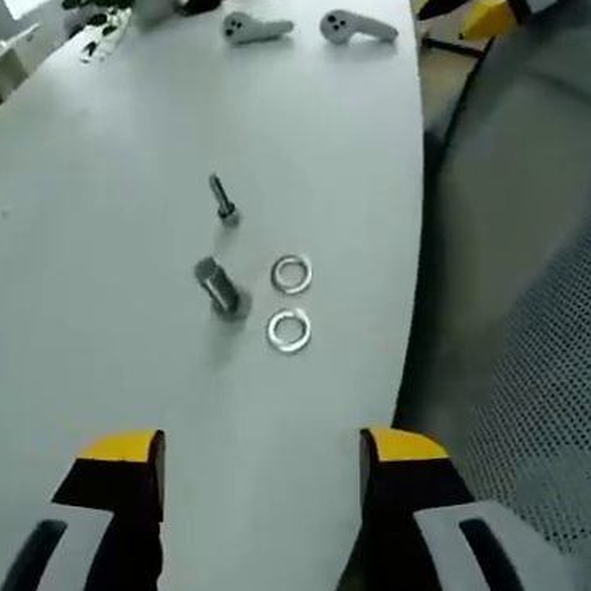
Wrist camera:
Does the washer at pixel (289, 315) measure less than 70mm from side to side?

yes

